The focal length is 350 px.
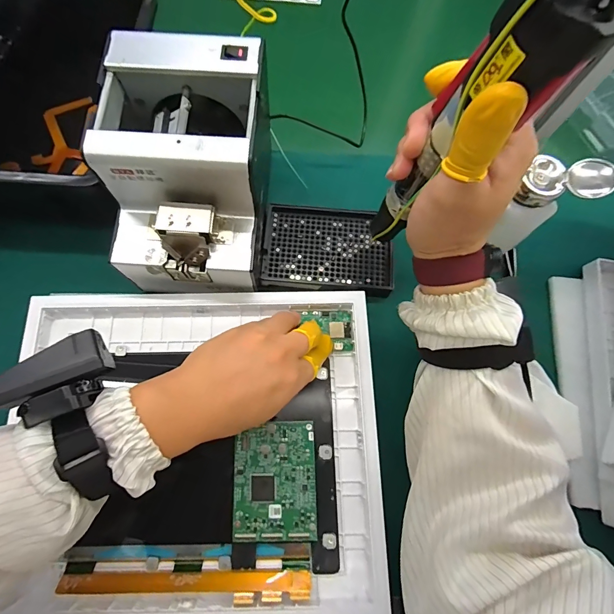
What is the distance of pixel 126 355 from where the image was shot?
1.073 ft

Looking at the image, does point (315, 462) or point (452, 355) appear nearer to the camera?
point (452, 355)

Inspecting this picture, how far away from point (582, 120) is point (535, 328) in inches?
10.51

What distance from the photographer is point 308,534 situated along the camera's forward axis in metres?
0.288

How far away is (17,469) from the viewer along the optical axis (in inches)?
7.28

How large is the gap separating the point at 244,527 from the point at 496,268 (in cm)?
28.1

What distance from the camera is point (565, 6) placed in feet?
0.459

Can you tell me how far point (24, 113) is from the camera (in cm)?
38.9

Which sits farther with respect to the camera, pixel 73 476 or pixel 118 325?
pixel 118 325

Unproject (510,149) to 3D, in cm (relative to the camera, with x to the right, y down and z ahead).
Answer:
(11.2, -8.8, 20.7)

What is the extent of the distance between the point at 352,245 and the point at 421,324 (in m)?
0.156

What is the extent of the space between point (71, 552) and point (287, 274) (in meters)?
0.314

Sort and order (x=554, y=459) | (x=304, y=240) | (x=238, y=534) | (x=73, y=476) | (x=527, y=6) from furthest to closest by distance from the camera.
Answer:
(x=304, y=240) → (x=238, y=534) → (x=554, y=459) → (x=73, y=476) → (x=527, y=6)

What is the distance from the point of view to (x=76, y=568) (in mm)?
275

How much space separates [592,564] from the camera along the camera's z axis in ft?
0.742

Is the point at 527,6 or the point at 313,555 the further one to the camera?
the point at 313,555

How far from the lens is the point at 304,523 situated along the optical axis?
0.290m

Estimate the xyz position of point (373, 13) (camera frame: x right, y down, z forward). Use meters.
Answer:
(0.087, -0.397, 0.496)

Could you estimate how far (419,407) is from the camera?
0.278 metres

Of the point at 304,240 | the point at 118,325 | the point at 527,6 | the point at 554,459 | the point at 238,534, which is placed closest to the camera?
the point at 527,6

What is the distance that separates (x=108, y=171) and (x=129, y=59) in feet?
0.306

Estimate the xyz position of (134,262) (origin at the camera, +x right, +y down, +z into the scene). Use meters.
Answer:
(-0.149, -0.038, 0.296)

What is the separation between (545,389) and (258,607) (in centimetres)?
32.2
